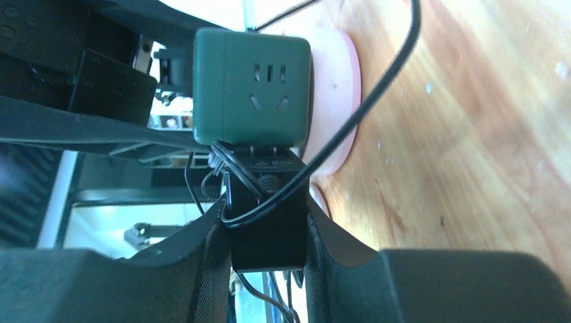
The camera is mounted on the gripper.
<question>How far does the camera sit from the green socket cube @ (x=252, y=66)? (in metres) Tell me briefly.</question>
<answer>In this image, the depth of the green socket cube @ (x=252, y=66) is roughly 0.135 m.</answer>
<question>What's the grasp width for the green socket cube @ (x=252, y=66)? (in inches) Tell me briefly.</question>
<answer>Measured across, the green socket cube @ (x=252, y=66) comes to 2.1 in.</answer>
